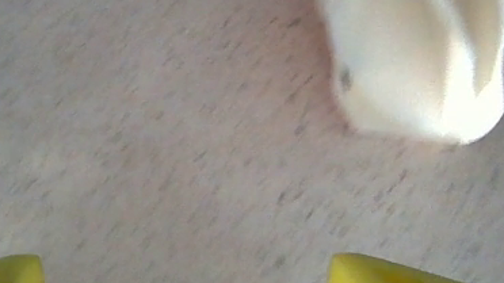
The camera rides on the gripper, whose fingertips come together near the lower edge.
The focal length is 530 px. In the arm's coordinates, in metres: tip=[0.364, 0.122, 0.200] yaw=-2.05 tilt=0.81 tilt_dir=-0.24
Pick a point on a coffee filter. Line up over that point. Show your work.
Coffee filter: pixel (405, 11)
Spot straight below the gripper: (272, 267)
Offset right in the picture ≈ 0.061 m
Offset up in the picture ≈ 0.090 m
Picture right, in the arm's axes = (cos(yaw), sin(yaw)) = (cos(-2.05), sin(-2.05)) = (-0.461, -0.887)
Picture up, in the arm's axes = (-sin(yaw), cos(yaw)) = (0.887, -0.461)
Move = offset right × picture right + offset up × picture up = 0.061 × (-0.461, -0.887) + 0.090 × (0.887, -0.461) = (0.052, -0.096) m
Target = tip + move = (0.364, 0.122) + (0.052, -0.096) = (0.416, 0.026) m
Length of the move = √(0.052² + (-0.096)²) = 0.109 m
Already lined up (within 0.02 m)? 0.109 ≥ 0.02, so no
